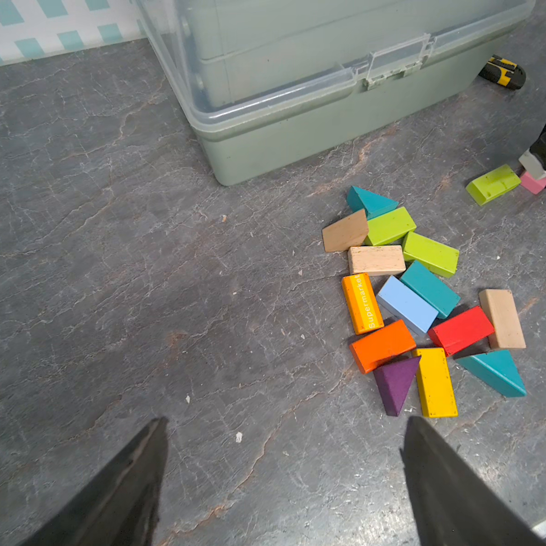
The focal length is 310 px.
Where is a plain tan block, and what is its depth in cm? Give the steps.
Pixel: (374, 261)
Endpoints: (349, 261), (404, 260)
Size in pixels = √((404 - 349)² + (261 - 260)²) = 55 px
Physical size ≈ 6.2 cm
Depth = focal length · physical size / size in pixels = 310 · 6.2 / 55 = 34.9 cm
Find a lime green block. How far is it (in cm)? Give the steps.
Pixel: (423, 249)
Endpoints: (403, 244), (457, 266)
Size in pixels = √((457 - 403)² + (266 - 244)²) = 58 px
Physical size ≈ 6.3 cm
Depth = focal length · physical size / size in pixels = 310 · 6.3 / 58 = 33.7 cm
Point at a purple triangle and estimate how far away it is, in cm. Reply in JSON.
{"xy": [396, 375], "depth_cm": 28.5}
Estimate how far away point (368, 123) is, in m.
0.402
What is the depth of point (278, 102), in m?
0.293
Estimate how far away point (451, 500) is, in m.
0.070
